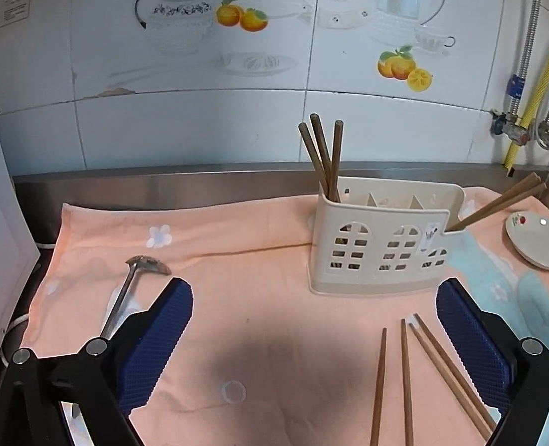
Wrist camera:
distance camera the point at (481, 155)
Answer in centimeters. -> roughly 49.6 cm
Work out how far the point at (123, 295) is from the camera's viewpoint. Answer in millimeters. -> roughly 337 mm
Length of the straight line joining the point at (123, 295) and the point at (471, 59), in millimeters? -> roughly 616 mm
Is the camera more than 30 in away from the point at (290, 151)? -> no
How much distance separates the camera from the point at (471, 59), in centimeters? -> roughly 37.7 cm
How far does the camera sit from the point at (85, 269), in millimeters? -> roughly 380 mm
